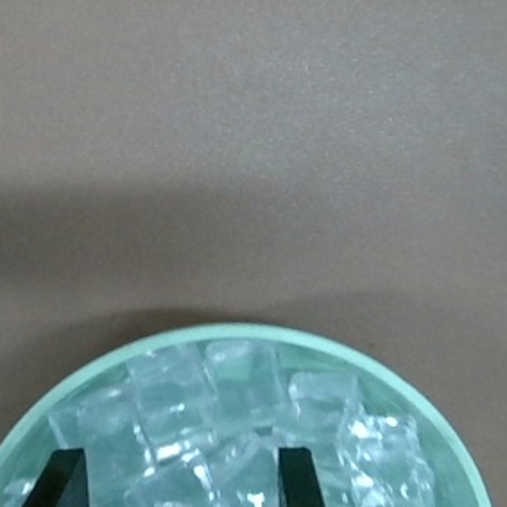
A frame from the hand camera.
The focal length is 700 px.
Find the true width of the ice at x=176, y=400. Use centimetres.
roughly 2.0 cm
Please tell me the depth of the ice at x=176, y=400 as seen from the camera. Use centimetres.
roughly 17.2 cm
